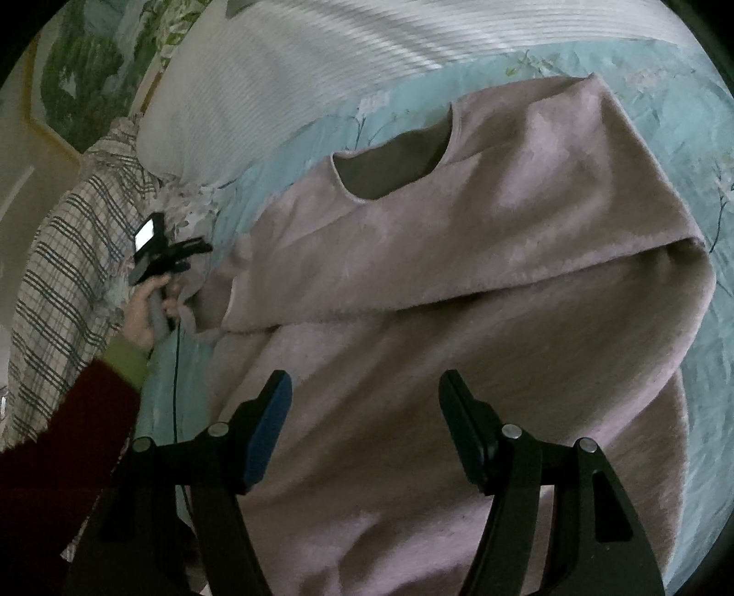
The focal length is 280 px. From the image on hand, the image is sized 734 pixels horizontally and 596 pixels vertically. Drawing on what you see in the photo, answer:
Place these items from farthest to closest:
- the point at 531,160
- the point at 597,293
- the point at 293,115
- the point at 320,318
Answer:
the point at 293,115, the point at 320,318, the point at 531,160, the point at 597,293

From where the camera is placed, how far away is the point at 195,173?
0.602 m

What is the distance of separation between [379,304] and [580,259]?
145 mm

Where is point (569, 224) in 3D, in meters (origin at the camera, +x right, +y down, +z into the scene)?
(0.129, -0.048, 0.134)

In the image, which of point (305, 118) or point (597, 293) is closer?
point (597, 293)

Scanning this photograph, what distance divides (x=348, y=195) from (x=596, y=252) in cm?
28.1

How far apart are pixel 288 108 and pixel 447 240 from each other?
1.626 ft

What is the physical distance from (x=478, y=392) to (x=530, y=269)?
0.077 m

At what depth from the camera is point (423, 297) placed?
19.0 cm

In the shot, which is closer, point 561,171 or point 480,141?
point 561,171

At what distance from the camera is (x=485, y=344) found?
5.87 inches

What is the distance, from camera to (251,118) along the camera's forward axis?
1.550 ft

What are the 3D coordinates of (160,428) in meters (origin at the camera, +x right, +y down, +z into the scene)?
(-0.381, 0.241, 0.400)

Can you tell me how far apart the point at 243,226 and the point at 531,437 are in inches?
23.21

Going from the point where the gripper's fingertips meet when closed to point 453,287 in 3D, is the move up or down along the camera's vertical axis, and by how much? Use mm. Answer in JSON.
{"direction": "up", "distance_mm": 46}

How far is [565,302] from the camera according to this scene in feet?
0.426

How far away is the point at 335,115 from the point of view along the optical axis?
1.580ft

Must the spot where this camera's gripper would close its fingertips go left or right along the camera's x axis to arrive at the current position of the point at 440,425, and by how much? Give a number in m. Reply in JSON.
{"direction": "right", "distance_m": 0.042}

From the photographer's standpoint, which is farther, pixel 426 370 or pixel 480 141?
pixel 480 141

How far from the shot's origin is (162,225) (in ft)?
1.273

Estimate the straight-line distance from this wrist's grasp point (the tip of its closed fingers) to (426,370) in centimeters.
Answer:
5.1

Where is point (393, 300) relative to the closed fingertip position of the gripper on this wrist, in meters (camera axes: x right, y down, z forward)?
(0.023, -0.038, 0.079)

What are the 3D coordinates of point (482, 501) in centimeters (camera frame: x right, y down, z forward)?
(5.4, 8.8, 9.4)

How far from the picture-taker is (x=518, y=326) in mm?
142

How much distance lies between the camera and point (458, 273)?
7.03 inches

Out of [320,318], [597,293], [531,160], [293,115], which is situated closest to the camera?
[597,293]

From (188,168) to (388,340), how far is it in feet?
2.345
